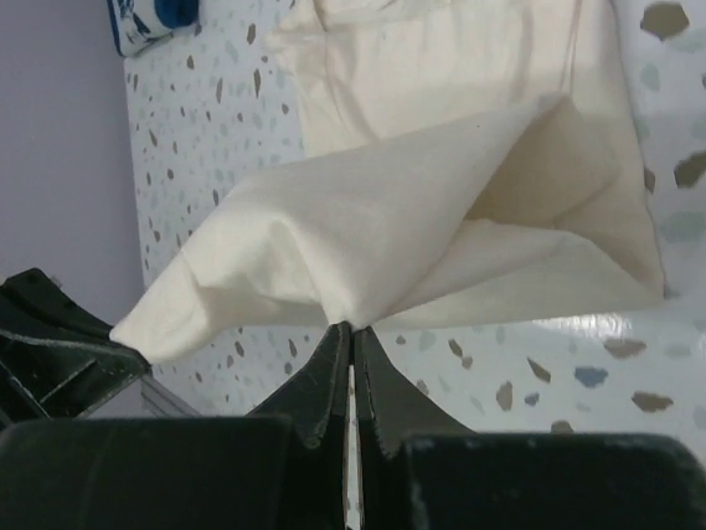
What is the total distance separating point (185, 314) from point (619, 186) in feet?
0.735

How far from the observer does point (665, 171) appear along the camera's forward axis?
23.5cm

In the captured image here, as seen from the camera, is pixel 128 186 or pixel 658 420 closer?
pixel 658 420

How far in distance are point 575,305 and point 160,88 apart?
0.574 meters

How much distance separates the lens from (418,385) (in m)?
0.371

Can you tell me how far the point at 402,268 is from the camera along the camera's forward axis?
0.154m

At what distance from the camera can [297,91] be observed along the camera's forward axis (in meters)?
0.419

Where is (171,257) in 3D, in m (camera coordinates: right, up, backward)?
(-0.250, 0.010, -0.675)

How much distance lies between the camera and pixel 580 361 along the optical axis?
0.907 ft

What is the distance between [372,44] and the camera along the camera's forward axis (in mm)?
357

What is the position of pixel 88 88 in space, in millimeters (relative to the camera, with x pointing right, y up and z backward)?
(-379, 253, -703)

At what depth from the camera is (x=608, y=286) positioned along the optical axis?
24.9cm

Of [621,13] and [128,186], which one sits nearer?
[621,13]

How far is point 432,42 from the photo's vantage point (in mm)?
321

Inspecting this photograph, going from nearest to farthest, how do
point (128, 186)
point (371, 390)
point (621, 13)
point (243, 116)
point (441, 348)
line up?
point (371, 390)
point (621, 13)
point (441, 348)
point (243, 116)
point (128, 186)

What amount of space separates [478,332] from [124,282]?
0.634 m

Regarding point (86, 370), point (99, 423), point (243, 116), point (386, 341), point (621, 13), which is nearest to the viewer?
point (99, 423)

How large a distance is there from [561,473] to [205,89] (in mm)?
585

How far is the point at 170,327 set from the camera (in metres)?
0.244

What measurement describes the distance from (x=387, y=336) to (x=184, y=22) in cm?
40.0

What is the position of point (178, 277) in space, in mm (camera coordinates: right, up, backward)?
(-78, -6, -218)

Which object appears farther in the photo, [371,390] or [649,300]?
[649,300]

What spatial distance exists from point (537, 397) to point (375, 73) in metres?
0.250
